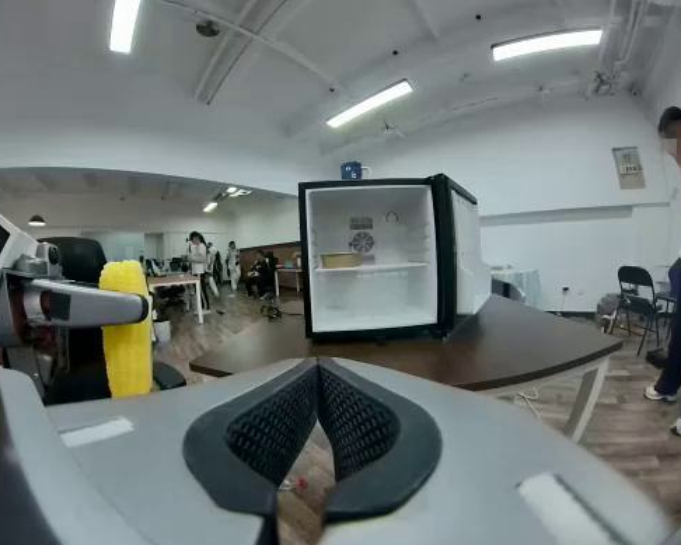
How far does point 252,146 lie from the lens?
3.06 m

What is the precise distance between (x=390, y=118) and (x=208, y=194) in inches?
195.15

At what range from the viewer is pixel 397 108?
2.98 meters

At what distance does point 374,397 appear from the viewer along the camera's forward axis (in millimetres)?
73

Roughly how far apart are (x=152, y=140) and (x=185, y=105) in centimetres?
78.6

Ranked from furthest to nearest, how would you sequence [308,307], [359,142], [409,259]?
1. [359,142]
2. [409,259]
3. [308,307]

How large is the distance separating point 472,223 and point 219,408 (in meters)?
0.97

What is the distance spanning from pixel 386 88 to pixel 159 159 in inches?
122.27

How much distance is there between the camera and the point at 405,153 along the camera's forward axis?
363.1 centimetres

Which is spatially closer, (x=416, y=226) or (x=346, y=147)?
(x=416, y=226)

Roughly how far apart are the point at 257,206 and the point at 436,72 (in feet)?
16.13

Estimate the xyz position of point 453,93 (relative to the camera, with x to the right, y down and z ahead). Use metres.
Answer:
(1.914, -2.811, 2.529)

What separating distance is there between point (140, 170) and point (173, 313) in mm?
2758

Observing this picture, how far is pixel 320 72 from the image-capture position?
2.02 m

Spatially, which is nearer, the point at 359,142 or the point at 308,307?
the point at 308,307

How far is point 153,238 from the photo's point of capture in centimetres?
420.7

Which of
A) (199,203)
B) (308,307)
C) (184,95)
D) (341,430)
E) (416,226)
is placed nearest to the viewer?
(341,430)

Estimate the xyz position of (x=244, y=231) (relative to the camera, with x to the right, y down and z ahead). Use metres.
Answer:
(-2.576, -1.065, 5.240)

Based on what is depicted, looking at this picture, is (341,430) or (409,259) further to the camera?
(409,259)

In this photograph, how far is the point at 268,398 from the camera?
0.07 m

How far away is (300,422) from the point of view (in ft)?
0.30

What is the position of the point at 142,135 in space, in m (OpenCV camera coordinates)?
(-2.585, -1.752, 1.716)

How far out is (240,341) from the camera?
26.07 inches
